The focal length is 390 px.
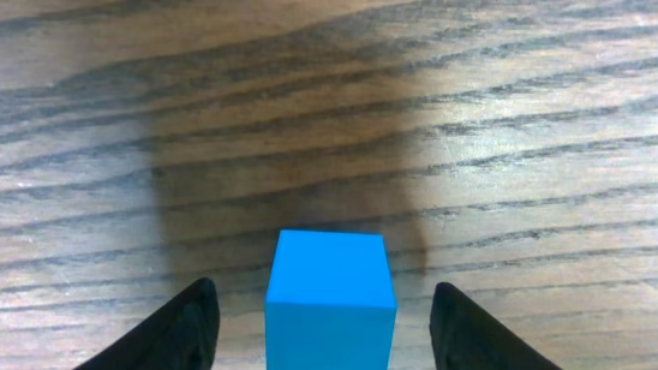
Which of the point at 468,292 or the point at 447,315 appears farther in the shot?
the point at 468,292

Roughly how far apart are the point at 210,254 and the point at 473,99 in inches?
2.86

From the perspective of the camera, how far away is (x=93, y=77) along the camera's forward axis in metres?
0.082

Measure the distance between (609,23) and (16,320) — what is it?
16.3 centimetres

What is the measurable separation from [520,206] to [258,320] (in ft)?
0.244

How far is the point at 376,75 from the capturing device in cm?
8.2

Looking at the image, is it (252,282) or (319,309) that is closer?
(319,309)

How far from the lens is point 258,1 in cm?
7.6

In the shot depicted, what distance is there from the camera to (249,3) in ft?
0.250

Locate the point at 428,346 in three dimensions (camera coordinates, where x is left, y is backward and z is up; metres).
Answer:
(-0.028, -0.113, -0.046)

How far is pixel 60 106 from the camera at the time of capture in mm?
84

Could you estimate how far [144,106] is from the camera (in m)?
0.084

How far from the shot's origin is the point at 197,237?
98 millimetres

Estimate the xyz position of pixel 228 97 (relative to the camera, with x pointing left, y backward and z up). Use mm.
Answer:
(21, -84, 19)

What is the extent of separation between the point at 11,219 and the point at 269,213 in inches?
2.52

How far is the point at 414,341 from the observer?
0.369 feet

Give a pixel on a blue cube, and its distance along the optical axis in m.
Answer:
(333, 308), 0.076 m
